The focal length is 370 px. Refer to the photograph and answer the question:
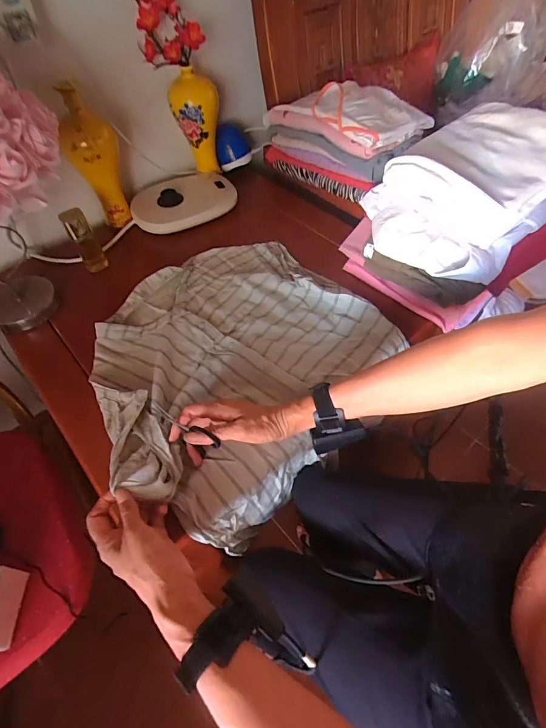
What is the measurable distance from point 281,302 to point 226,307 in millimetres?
96

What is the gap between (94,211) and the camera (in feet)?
2.517

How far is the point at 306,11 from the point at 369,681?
3.445 feet

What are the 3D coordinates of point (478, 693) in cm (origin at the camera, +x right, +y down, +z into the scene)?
(17.3, 27.6, 30.8)

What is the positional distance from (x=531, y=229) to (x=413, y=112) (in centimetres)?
29.9

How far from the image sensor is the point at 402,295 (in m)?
0.612

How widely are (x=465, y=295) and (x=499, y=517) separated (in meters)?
0.301

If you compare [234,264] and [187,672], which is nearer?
[187,672]

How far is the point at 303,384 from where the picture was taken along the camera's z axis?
20.81 inches

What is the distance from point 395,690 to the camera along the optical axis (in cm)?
38.7

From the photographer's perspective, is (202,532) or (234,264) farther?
(234,264)

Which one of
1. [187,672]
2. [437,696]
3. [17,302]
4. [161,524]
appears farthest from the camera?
[17,302]

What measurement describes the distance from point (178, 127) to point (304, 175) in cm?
28.0

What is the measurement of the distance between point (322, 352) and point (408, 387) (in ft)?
0.632

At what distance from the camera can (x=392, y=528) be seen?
0.484 metres

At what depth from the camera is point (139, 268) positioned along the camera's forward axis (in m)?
0.733

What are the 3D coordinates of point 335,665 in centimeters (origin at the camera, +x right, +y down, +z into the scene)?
(7.1, 34.6, 42.1)

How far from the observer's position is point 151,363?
57.1 centimetres

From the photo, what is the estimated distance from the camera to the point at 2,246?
0.717 metres

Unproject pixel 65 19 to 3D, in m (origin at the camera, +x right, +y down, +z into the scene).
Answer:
(-0.332, -0.550, 0.586)

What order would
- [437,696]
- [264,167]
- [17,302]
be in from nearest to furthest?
[437,696] < [17,302] < [264,167]

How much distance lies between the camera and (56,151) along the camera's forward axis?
1.458 ft

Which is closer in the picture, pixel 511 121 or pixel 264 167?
pixel 511 121
